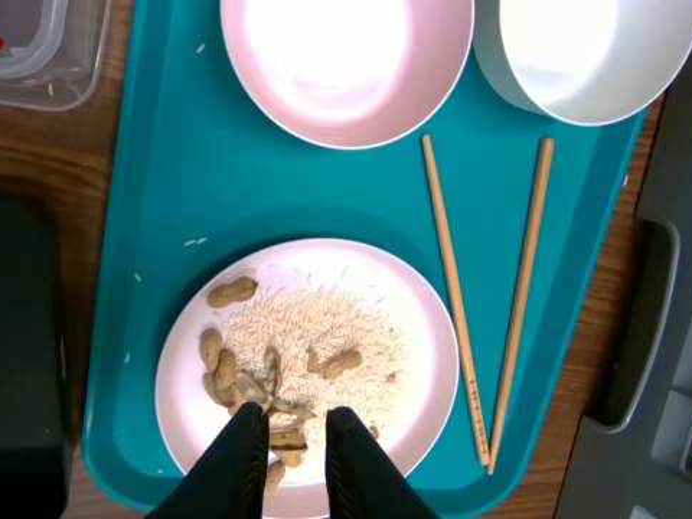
Using the gripper's own axes, the move from the fingertips to the pink bowl at (349, 64) is 1 inch to the right, 2 inches up and 8 inches forward.
To line the gripper up with the white bowl at (580, 58), it should move 7 inches to the right and 2 inches up.
The separation between the fingertips and the white plate at (307, 264) measures 7 inches.
Along the gripper's pointing direction, the white bowl at (580, 58) lies ahead of the fingertips by 9 inches.
